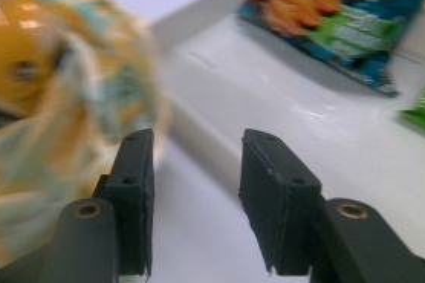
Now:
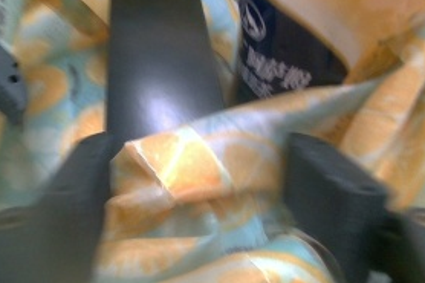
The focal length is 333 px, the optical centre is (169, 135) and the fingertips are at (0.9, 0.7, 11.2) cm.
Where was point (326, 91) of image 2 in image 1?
[14, 123]
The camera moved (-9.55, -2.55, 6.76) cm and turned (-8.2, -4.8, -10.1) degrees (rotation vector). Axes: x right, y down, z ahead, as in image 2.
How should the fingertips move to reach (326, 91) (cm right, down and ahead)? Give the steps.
Same point in image 1: (14, 123)
Lens distortion: small
With the camera's turn undone = (14, 123) rotated by (8.2, 4.8, 10.1) degrees = (52, 52)
Shift in x = 52 − 326 = -274 px
Pixels from centre = 52 − 169 = -117 px
Depth = (focal length × move right − pixels from centre × move ahead) ÷ shift = (333 × (-9.55) − (-117) × 6.76) ÷ (-274) = (-3180.15 − (-790.92)) ÷ (-274) = -2389.23 ÷ (-274) = 8.7 cm
Right of the camera = (x − centre x) × depth ÷ focal length = (326 − 169) × 8.7 ÷ 333 = 4.1 cm
Down from the camera = (y − centre y) × depth ÷ focal length = (91 − 135) × 8.7 ÷ 333 = -1.1 cm
Offset = (right, down, depth) − fingertips = (4.1, -1.1, 8.7) − (0.9, 0.7, 11.2) = (3.2, -1.8, -2.5) cm
Between the fingers? no
